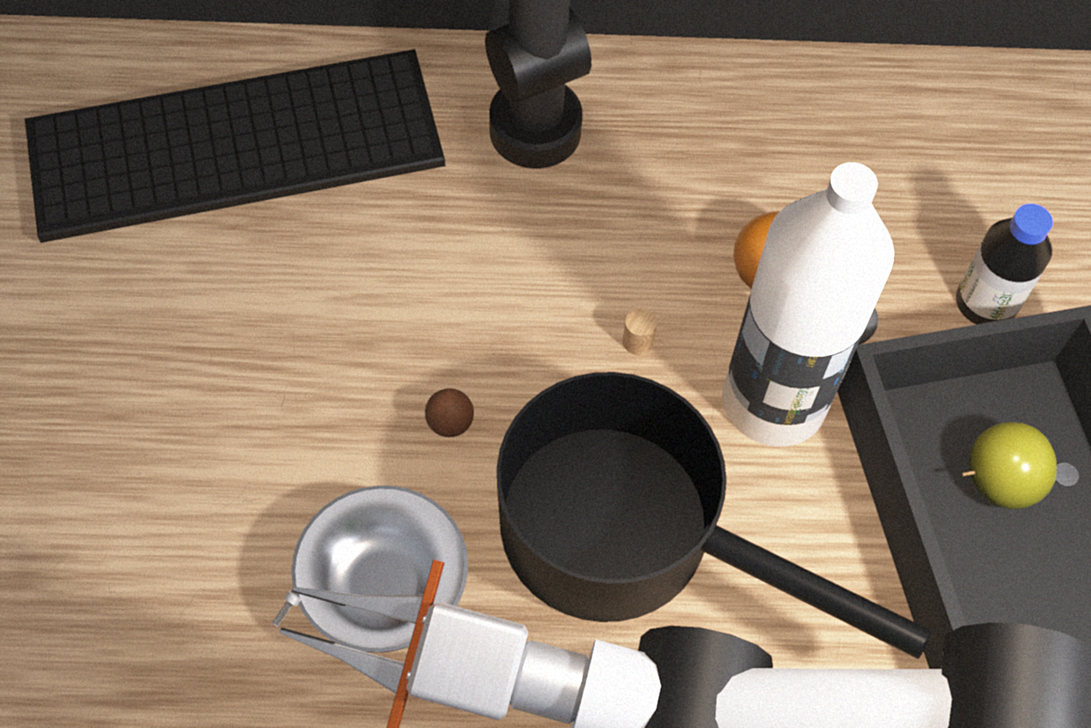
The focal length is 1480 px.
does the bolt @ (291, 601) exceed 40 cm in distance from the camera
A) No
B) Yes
B)
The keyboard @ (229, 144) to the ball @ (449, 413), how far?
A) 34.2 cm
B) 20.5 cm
A)
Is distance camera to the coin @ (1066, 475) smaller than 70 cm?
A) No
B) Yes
A)
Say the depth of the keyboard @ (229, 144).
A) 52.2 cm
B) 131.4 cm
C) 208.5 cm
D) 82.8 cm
B)
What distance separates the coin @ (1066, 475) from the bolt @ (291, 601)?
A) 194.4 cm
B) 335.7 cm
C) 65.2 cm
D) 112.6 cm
C)
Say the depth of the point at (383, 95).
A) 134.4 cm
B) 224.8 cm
A)
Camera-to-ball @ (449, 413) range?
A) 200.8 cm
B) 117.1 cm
B)
